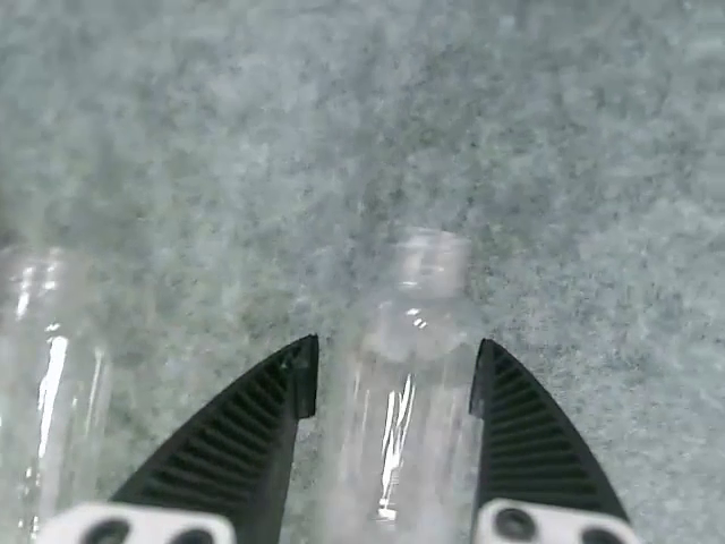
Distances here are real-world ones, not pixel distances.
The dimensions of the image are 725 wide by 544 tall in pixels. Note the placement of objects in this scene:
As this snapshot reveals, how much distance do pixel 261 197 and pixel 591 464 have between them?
109 mm

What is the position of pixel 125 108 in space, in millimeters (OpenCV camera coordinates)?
(-69, -46, 144)

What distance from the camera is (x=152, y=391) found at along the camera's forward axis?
0.167 m

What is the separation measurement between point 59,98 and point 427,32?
0.340 ft

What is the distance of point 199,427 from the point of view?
0.097 metres

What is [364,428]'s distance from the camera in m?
0.170

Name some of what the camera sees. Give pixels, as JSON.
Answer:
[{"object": "clear bottle", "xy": [414, 295]}]

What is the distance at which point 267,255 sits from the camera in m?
0.155

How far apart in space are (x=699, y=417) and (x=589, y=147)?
0.337 ft

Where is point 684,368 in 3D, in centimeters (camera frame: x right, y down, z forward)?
(10.4, 3.2, 17.1)

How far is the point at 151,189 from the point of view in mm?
149

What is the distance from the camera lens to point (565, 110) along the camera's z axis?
0.480 ft

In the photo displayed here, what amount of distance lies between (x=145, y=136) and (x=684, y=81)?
0.154 m

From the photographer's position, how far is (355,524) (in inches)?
7.07

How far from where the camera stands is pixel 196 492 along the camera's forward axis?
0.273ft
